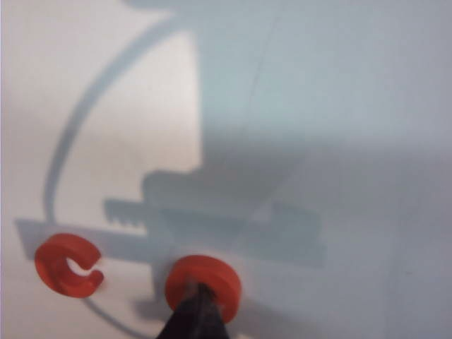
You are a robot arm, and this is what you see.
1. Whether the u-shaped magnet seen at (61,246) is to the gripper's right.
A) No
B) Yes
A) No
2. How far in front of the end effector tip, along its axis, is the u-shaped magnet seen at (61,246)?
0.007 meters.
